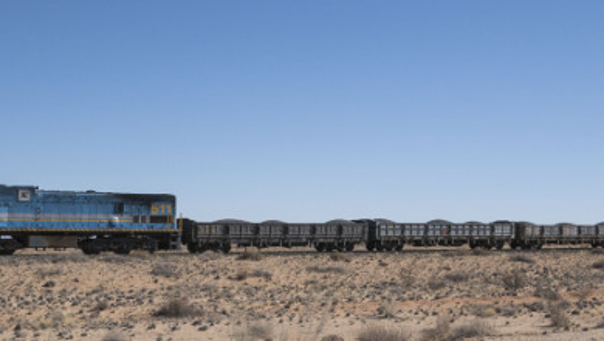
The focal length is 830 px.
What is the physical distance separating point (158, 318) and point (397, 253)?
30.2 m

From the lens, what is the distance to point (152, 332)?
965 inches

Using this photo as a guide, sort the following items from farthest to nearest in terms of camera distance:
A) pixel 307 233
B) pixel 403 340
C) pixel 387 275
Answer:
1. pixel 307 233
2. pixel 387 275
3. pixel 403 340

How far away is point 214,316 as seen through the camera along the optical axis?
27.5m

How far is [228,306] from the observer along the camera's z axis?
98.0ft

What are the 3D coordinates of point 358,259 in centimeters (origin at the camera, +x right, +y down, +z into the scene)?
(341, 534, 5010)

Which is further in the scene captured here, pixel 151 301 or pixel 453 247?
pixel 453 247

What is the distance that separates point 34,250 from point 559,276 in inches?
1205

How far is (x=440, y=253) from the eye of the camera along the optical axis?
55999 mm

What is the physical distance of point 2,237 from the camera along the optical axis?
45669 millimetres

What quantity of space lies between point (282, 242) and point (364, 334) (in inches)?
1531

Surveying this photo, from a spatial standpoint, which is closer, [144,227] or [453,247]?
[144,227]

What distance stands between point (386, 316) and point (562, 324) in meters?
5.87

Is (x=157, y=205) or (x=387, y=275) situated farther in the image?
(x=157, y=205)

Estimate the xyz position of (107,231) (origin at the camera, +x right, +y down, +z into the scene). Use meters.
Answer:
(-11.27, 3.54, 49.11)

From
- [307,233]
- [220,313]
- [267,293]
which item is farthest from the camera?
[307,233]

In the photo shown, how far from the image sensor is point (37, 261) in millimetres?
39345

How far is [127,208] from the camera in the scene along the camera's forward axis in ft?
166

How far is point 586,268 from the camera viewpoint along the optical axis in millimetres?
46912

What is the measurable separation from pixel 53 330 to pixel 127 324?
7.32 ft

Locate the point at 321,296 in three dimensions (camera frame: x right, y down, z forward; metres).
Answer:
(0.77, 4.92, 32.70)

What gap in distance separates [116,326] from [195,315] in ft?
10.5

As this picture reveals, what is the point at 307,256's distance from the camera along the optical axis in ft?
167
